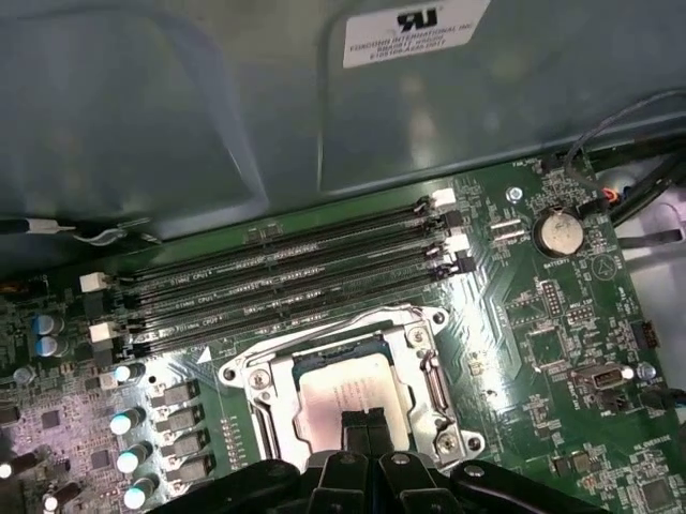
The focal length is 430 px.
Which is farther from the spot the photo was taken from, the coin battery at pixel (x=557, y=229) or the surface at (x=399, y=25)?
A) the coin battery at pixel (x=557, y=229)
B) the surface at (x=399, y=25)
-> A)
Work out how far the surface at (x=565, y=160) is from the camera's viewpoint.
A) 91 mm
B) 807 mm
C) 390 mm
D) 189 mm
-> D)
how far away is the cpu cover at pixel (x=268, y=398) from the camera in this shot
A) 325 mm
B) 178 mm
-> B)
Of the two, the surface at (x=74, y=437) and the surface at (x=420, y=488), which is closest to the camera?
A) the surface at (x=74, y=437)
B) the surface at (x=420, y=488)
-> B)
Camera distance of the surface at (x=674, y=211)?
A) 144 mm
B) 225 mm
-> B)
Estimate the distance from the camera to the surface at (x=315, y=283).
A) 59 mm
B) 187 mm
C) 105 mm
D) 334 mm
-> B)
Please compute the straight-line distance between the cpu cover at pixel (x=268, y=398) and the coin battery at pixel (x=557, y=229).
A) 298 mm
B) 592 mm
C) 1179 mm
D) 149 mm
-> D)
